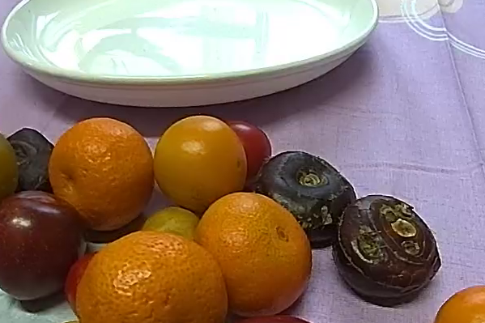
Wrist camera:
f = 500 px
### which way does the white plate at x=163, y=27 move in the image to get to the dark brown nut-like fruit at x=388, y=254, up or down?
down

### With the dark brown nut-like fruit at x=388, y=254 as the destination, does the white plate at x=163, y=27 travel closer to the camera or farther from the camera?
closer

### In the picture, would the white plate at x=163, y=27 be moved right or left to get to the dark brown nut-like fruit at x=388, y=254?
right

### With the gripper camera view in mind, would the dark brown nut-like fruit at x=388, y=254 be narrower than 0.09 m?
yes

